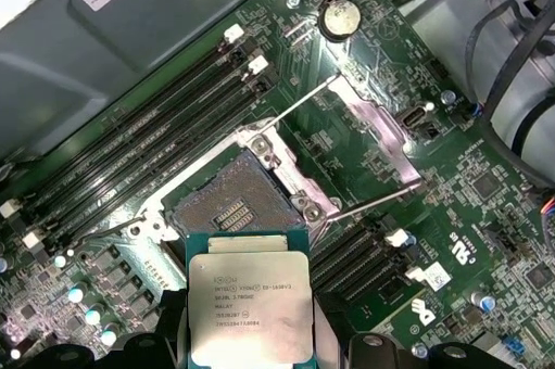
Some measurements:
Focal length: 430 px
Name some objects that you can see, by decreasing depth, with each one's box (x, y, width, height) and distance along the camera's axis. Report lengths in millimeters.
1. black RAM slot: [34, 66, 208, 151], 237 mm
2. cylindrical capacitor: [470, 291, 26, 23], 235 mm
3. cylindrical capacitor: [10, 336, 27, 23], 233 mm
4. black RAM slot: [311, 222, 54, 46], 232 mm
5. black RAM slot: [317, 247, 69, 45], 231 mm
6. black RAM slot: [312, 233, 64, 57], 231 mm
7. cylindrical capacitor: [67, 282, 21, 22], 229 mm
8. cylindrical capacitor: [85, 304, 20, 22], 228 mm
9. cylindrical capacitor: [101, 323, 18, 24], 228 mm

